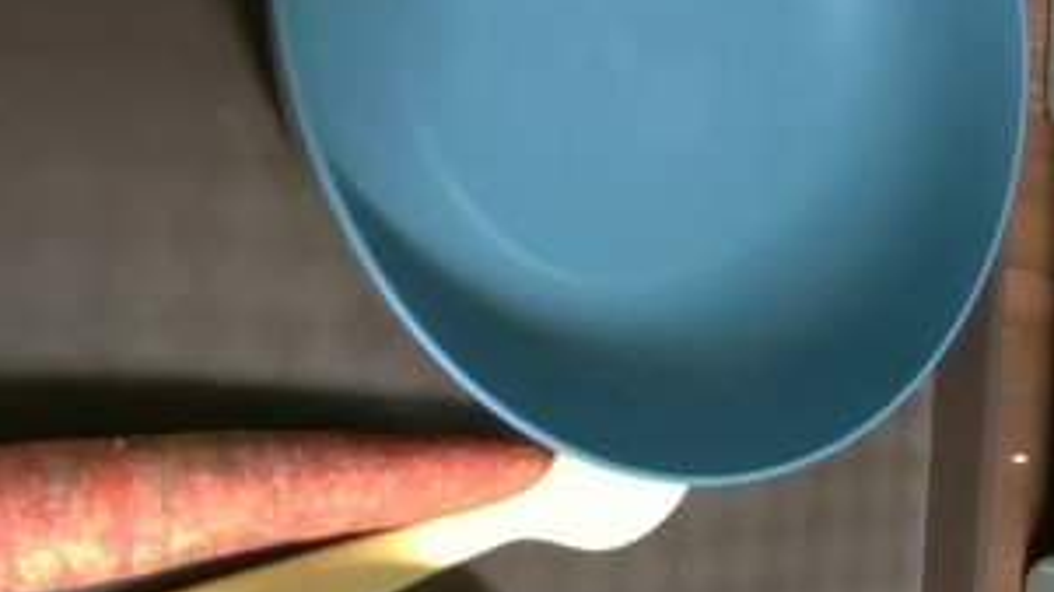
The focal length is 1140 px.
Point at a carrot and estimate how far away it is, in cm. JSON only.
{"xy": [22, 520], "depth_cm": 19.0}
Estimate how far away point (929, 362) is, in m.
0.285
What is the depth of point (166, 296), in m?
0.226
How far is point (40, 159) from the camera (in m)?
0.211
